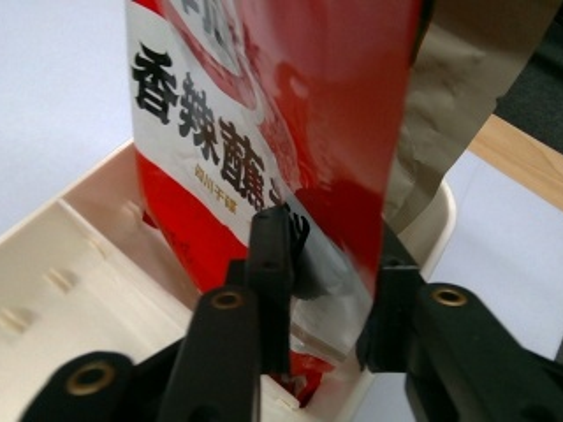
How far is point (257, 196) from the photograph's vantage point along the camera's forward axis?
98mm

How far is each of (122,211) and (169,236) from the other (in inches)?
1.70

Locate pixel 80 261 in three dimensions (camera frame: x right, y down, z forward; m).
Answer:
(-0.102, 0.025, 0.193)

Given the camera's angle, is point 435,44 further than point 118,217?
No

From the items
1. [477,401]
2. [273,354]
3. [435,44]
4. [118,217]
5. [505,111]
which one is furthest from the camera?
[505,111]

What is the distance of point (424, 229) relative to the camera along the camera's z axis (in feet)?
0.482

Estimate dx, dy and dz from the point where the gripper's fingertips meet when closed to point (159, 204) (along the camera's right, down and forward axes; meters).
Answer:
(-0.064, -0.009, 0.061)

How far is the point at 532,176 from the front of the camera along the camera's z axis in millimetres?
294

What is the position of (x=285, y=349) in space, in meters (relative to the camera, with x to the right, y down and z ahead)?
(0.001, 0.027, 0.076)

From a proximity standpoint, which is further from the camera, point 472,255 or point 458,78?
point 472,255

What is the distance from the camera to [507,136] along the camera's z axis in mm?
313

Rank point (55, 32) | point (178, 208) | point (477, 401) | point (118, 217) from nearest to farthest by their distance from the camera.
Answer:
point (477, 401) < point (178, 208) < point (118, 217) < point (55, 32)

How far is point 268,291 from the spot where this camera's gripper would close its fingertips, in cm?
4.2

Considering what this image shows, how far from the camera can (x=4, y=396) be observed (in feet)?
0.557

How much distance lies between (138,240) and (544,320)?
0.241m

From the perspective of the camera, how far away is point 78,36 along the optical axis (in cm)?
29.1

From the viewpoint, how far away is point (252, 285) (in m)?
0.073

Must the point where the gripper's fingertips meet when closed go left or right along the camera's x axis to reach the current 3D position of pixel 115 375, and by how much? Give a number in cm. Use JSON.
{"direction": "left", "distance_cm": 3.3}

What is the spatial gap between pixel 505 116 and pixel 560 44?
54.9cm

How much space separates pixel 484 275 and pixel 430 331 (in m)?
0.198

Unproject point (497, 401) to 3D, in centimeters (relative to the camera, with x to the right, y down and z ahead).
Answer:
(2.7, 2.4, 4.8)

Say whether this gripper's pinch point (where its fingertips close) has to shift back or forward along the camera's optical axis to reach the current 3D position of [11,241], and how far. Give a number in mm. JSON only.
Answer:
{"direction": "forward", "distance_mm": 45}

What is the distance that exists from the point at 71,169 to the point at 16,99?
0.240ft

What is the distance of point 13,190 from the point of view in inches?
8.76

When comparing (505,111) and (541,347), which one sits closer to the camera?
(541,347)

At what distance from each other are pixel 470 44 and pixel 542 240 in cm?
20.6

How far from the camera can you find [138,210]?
21.2 centimetres
